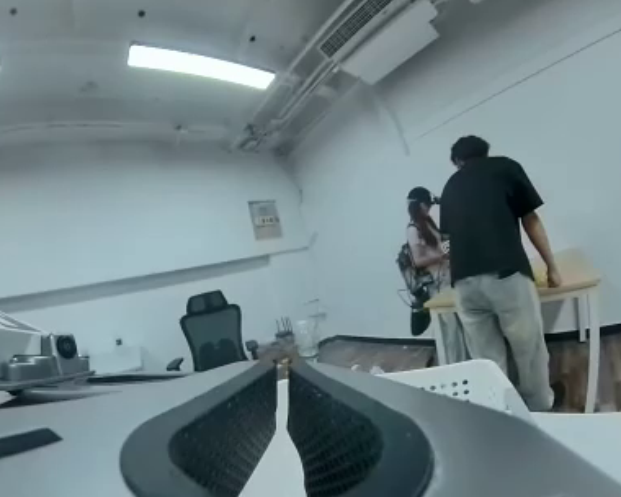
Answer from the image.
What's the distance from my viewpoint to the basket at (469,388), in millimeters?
The basket at (469,388) sits about 313 mm away.
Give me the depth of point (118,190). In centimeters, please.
Its depth is about 220.9 cm.
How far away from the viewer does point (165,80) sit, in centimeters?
Its depth is about 197.8 cm.
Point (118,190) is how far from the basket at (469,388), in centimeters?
Close to 312.9 cm.
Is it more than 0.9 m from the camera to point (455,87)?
Yes
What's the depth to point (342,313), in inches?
Approximately 134.4 in.
